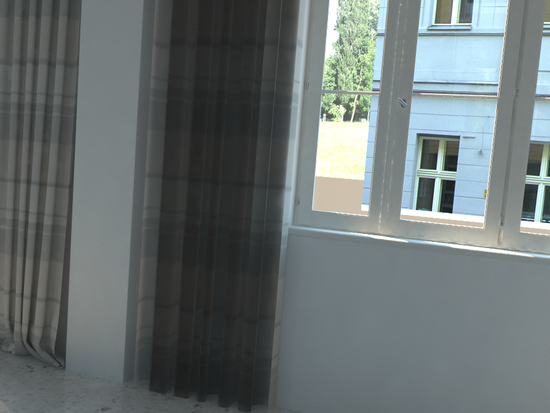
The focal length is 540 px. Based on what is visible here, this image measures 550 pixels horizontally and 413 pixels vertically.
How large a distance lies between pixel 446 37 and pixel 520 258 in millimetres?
1055

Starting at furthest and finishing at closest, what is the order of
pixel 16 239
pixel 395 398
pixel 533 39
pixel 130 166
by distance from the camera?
pixel 16 239 → pixel 130 166 → pixel 395 398 → pixel 533 39

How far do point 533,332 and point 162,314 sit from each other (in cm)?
176

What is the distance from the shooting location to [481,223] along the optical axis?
249 centimetres

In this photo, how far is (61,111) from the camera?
300cm

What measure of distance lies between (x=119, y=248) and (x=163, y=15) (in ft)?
4.03

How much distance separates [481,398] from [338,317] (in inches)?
28.7

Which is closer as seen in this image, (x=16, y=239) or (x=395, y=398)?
(x=395, y=398)

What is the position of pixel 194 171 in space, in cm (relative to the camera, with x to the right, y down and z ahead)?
(-40, -17, 269)

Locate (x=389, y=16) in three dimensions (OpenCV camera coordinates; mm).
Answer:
(545, -899, 2570)

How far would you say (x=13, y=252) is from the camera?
3.16 meters

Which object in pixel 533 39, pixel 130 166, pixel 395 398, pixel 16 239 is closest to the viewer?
pixel 533 39

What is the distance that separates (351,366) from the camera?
2627mm

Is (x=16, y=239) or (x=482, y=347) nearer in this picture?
(x=482, y=347)

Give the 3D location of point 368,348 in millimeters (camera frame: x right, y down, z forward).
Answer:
(447, 682, 2594)

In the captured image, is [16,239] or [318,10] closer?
[318,10]

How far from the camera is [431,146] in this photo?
2548mm

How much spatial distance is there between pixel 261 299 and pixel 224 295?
22 centimetres

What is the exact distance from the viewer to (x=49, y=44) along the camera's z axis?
2.98 metres

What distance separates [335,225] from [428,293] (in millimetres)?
555

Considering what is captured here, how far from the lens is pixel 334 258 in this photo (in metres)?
2.62

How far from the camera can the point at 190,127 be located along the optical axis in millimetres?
2798

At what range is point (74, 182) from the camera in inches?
116
